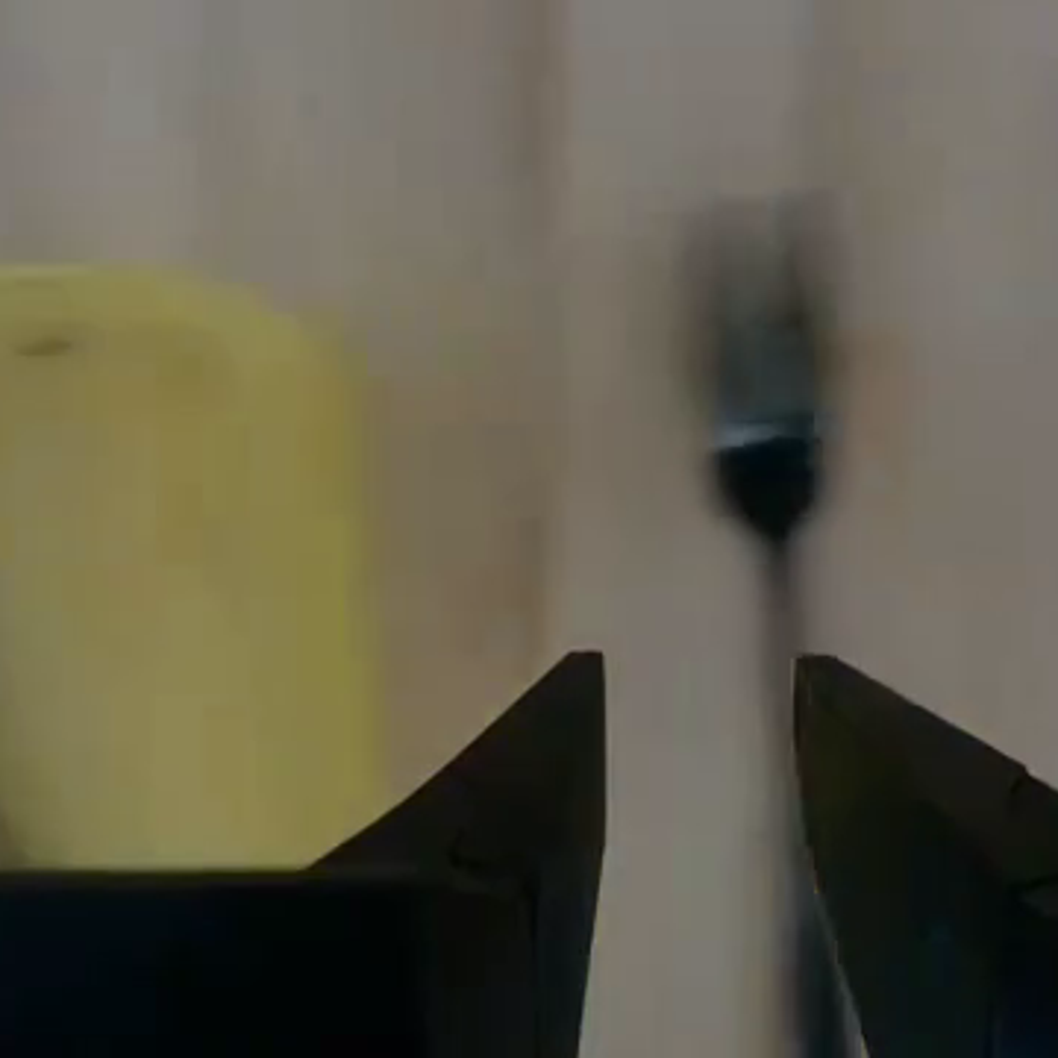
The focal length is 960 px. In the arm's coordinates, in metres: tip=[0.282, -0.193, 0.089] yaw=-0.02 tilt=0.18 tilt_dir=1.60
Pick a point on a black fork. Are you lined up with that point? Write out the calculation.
Black fork: pixel (765, 442)
Where the gripper would land: (685, 550)
Offset right in the picture ≈ 0.017 m
Offset up in the picture ≈ 0.024 m
Picture right, in the arm's axes = (cos(yaw), sin(yaw)) = (cos(-0.02), sin(-0.02)) = (1.000, -0.020)
Picture up, in the arm's axes = (-sin(yaw), cos(yaw)) = (0.020, 1.000)
Move = offset right × picture right + offset up × picture up = 0.017 × (1.000, -0.020) + 0.024 × (0.020, 1.000) = (0.017, 0.024) m
New position = tip + move = (0.282, -0.193) + (0.017, 0.024) = (0.299, -0.169) m
Length of the move = √(0.017² + 0.024²) = 0.029 m
Lined up (within 0.02 m)? 0.029 ≥ 0.02, so no
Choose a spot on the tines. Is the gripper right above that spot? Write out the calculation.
Tines: pixel (759, 283)
Where the gripper would land: (685, 550)
Offset right in the picture ≈ 0.015 m
Offset up in the picture ≈ 0.056 m
Picture right, in the arm's axes = (cos(yaw), sin(yaw)) = (cos(-0.02), sin(-0.02)) = (1.000, -0.020)
Picture up, in the arm's axes = (-sin(yaw), cos(yaw)) = (0.020, 1.000)
Move = offset right × picture right + offset up × picture up = 0.015 × (1.000, -0.020) + 0.056 × (0.020, 1.000) = (0.016, 0.056) m
New position = tip + move = (0.282, -0.193) + (0.016, 0.056) = (0.298, -0.137) m
Length of the move = √(0.016² + 0.056²) = 0.058 m
Lined up (within 0.02 m)? 0.058 ≥ 0.02, so no
